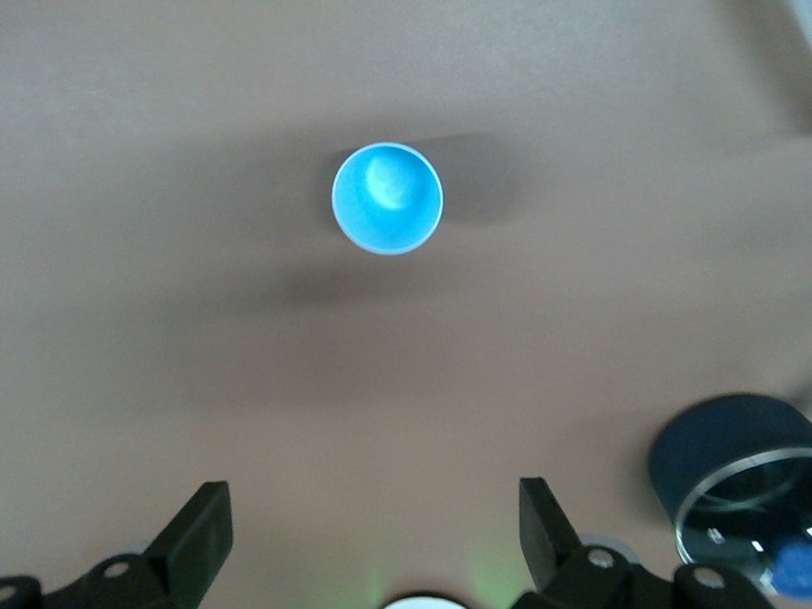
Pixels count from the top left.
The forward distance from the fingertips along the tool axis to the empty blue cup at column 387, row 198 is 0.265 m.
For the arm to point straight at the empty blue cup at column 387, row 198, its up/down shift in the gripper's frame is 0.121 m up.
